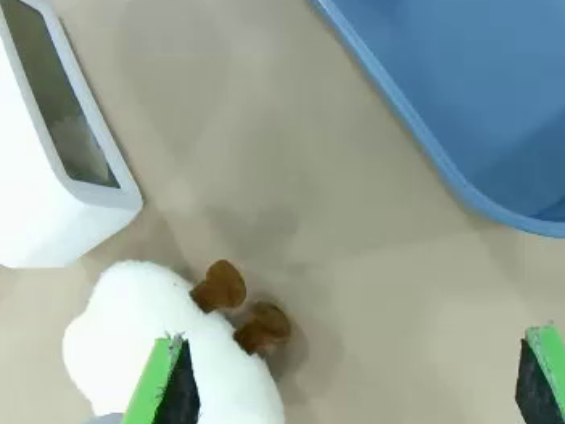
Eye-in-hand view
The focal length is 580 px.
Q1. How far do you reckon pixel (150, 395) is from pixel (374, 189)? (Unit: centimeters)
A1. 14.6 cm

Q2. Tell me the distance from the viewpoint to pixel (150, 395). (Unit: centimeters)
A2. 12.1 cm

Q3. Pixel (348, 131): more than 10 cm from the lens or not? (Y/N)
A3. Y

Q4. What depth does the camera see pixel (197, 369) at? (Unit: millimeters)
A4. 216 mm

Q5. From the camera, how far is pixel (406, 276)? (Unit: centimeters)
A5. 23.5 cm

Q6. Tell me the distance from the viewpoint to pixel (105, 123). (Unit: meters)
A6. 0.275 m

